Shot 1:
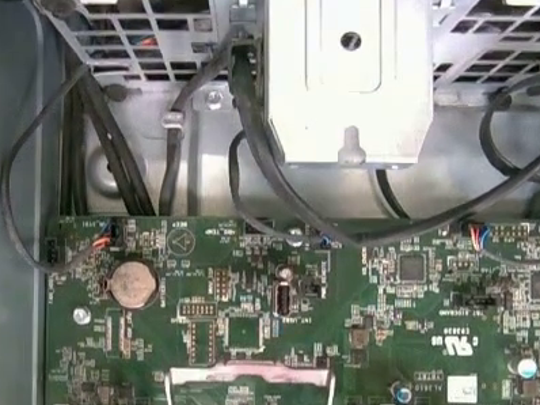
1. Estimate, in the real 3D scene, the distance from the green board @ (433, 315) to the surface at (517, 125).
about 10.0 cm
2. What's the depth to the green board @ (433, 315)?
about 23.9 cm
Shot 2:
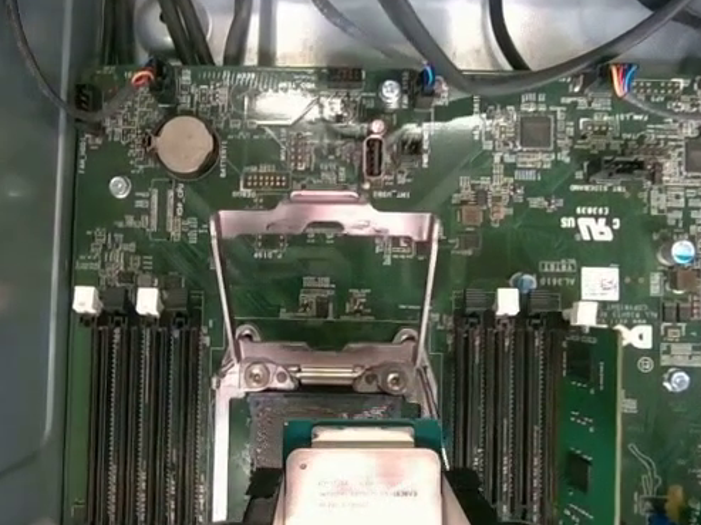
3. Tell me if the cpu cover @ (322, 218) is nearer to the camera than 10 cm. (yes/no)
no
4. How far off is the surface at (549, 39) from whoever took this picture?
about 21.6 cm
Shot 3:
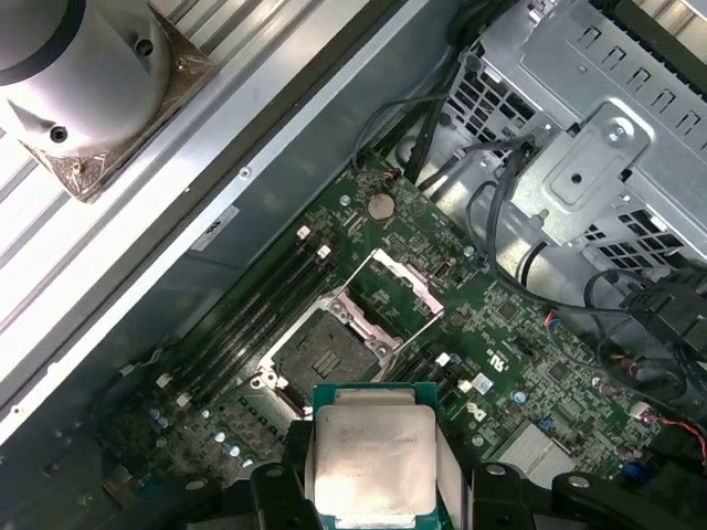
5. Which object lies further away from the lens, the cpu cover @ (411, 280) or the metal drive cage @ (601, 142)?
the cpu cover
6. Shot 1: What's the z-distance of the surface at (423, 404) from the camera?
about 23.4 cm
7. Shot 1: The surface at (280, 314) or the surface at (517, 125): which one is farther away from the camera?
the surface at (517, 125)
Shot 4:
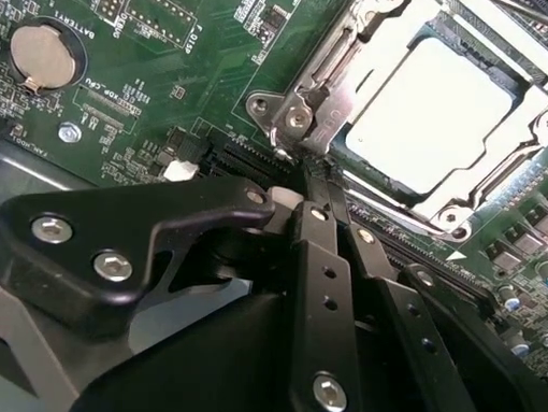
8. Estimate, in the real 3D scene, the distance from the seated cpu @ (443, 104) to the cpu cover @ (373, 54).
about 2.8 cm
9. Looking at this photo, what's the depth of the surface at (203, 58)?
about 13.8 cm
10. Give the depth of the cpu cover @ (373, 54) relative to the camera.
about 12.8 cm
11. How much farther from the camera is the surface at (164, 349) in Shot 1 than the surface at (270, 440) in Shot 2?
4.3 cm
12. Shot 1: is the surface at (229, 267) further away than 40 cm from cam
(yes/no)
no
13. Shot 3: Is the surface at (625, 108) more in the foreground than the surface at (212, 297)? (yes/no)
yes
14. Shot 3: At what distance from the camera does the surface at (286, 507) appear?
about 9.4 cm
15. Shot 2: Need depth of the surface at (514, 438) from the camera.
about 19.1 cm
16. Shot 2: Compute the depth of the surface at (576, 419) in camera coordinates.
about 17.8 cm
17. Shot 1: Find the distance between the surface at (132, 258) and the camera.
about 23.1 cm
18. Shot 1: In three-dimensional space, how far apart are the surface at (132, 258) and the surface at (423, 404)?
about 14.3 cm
